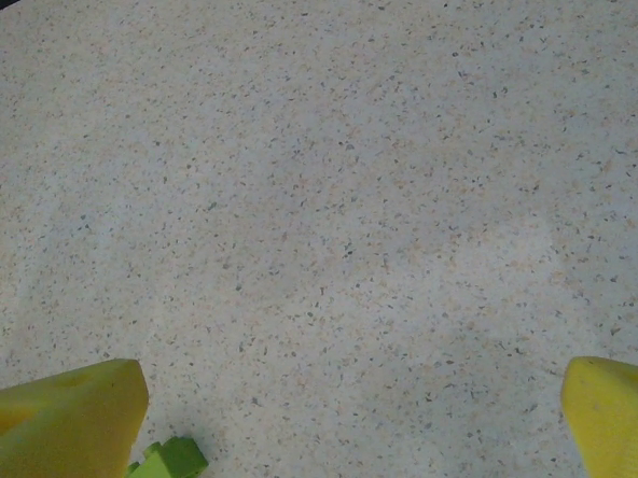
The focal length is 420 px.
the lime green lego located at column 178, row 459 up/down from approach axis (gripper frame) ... down 142 mm
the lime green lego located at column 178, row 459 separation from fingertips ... 187 mm
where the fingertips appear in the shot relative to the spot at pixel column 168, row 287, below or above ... below
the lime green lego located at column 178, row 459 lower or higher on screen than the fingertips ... lower
